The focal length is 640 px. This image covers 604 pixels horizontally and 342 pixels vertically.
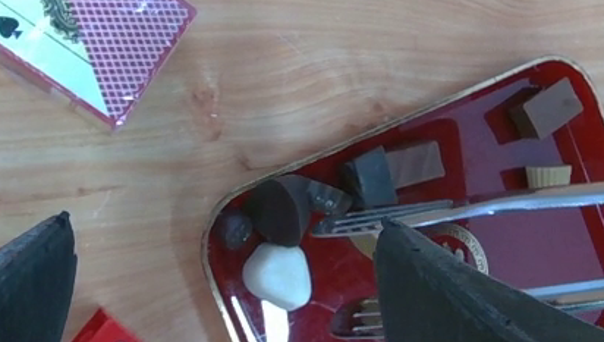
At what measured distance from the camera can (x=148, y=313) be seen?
0.906 ft

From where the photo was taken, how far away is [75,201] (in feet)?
0.87

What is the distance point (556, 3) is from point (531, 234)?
136 millimetres

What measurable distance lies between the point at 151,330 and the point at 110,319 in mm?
39

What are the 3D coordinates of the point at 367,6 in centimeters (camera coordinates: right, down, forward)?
(3.3, -8.5, 33.2)

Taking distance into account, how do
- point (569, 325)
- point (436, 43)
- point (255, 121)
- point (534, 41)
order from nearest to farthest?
point (569, 325) → point (255, 121) → point (436, 43) → point (534, 41)

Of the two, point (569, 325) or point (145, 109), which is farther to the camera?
point (145, 109)

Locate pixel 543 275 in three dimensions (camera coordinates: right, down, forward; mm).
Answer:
(130, 57, 363)

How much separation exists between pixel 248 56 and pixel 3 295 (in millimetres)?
222

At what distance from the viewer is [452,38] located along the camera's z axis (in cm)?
35.3

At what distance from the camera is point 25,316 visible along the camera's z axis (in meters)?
0.11

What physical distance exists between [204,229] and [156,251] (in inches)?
0.97

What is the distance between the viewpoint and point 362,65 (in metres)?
0.33

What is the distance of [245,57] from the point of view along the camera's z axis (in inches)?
11.91

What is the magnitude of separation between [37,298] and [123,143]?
169mm

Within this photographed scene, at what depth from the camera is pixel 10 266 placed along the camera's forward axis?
10.2 centimetres

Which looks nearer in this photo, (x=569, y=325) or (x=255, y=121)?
(x=569, y=325)

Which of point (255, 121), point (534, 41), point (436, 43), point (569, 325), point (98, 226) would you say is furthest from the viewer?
point (534, 41)

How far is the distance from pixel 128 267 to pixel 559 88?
0.24 meters

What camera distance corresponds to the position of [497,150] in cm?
35.4

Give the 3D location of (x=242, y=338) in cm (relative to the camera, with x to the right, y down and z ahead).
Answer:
(-2.8, 7.6, 28.9)

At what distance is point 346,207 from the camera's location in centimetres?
30.8

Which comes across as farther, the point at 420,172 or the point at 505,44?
the point at 505,44
